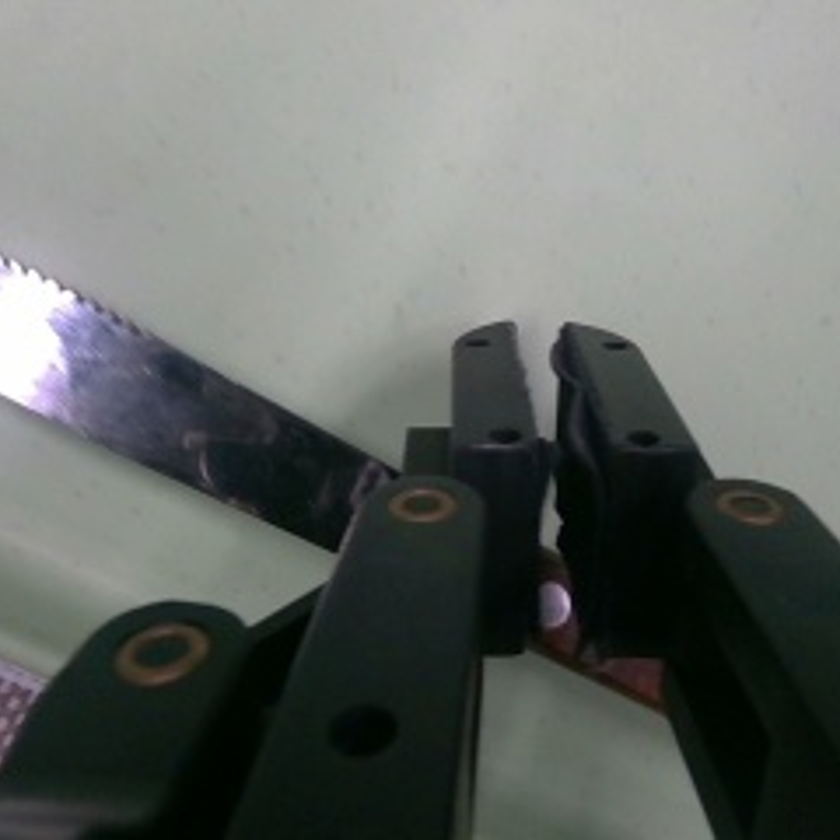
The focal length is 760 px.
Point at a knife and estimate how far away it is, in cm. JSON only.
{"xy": [75, 376], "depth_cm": 9.3}
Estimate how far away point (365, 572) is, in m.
0.065
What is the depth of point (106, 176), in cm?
9.6
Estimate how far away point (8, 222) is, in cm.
9.3
